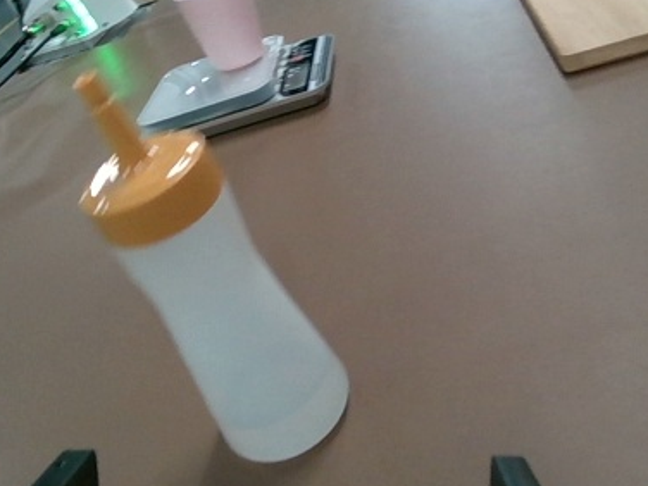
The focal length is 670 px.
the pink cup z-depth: 642 mm
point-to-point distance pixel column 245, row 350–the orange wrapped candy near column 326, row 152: not in the image
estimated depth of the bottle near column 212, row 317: 279 mm
